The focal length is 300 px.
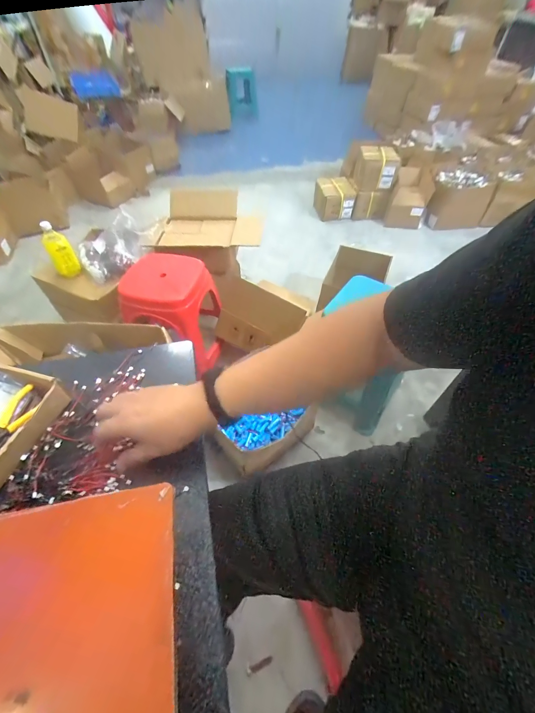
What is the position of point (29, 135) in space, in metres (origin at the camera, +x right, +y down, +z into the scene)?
(-1.587, -1.474, 1.998)

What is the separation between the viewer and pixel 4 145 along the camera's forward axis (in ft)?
6.044

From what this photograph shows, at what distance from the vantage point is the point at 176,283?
1.038 metres

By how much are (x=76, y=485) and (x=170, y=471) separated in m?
0.109

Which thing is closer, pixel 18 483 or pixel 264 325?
pixel 18 483

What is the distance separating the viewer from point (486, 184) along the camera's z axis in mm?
1797

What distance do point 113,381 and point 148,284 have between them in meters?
0.644

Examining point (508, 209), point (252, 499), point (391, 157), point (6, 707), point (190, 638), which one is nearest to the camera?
point (6, 707)

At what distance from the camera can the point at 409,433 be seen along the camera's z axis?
45.71 inches

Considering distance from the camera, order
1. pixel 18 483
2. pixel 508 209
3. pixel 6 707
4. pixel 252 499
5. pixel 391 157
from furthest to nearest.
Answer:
pixel 508 209, pixel 391 157, pixel 252 499, pixel 18 483, pixel 6 707

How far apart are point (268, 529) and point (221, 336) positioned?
82.6cm

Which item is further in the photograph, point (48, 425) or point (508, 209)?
point (508, 209)

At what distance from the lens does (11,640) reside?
197mm

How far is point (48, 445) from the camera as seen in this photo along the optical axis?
391mm

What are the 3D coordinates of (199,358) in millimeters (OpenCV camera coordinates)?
(-263, 7, 1170)

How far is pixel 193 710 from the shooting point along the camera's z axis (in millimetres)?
252

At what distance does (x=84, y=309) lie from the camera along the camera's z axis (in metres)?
1.207

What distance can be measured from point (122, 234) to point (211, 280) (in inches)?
15.03

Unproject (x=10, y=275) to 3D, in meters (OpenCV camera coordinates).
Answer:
(-1.513, -0.477, 1.763)

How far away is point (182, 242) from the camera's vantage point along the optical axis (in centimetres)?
139.5

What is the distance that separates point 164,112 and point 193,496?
111.27 inches

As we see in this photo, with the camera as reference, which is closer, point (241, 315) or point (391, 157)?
point (241, 315)

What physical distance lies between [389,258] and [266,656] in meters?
1.511
